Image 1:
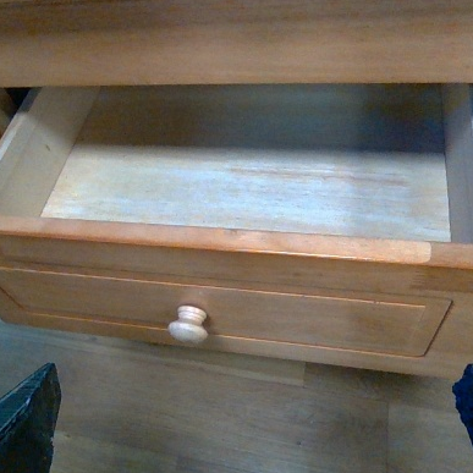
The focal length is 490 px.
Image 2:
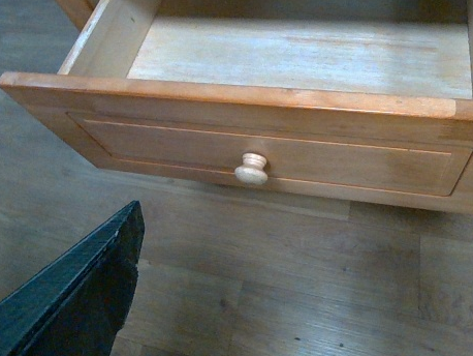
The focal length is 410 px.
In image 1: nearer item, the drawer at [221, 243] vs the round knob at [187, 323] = drawer
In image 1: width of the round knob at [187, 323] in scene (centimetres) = 2.1
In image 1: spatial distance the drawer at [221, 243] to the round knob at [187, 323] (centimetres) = 7.3
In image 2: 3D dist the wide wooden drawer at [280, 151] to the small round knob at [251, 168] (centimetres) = 2.5
